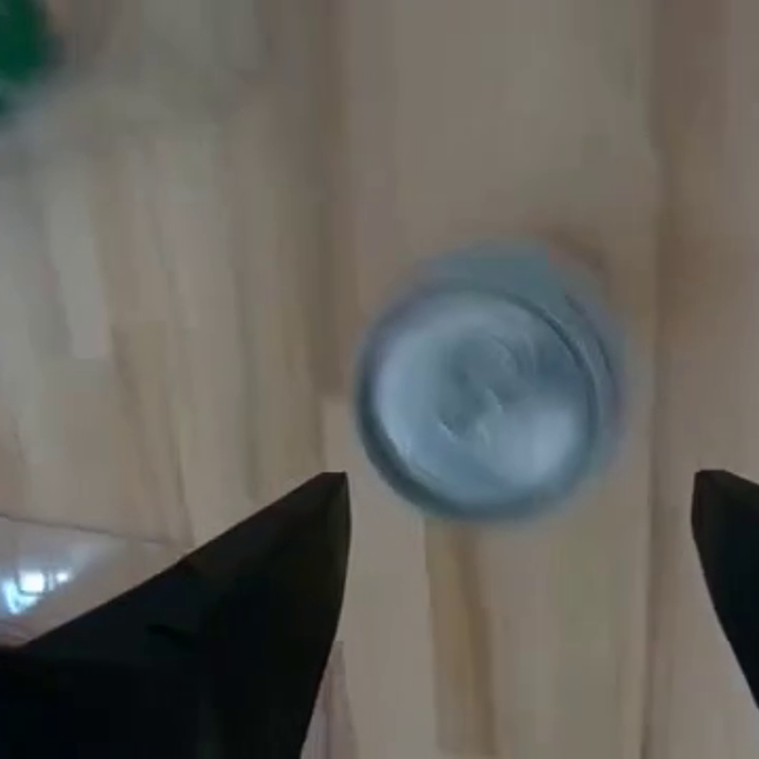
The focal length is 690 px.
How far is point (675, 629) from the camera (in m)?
0.282
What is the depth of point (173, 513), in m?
0.318
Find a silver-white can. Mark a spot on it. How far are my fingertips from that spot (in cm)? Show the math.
Where the fingertips would meet: at (514, 506), depth ≈ 11.0 cm
Silver-white can: at (492, 376), depth ≈ 14.3 cm
Ahead = object depth - fingertip depth = 14.3 - 11.0 = 3.3 cm
Right of the fingertips ≈ -0.2 cm
Down from the fingertips ≈ -2.1 cm
Distance = √(ahead² + right² + down²) = √(3.3² + (-0.2)² + (-2.1)²) = 3.9 cm
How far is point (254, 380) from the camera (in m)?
0.291
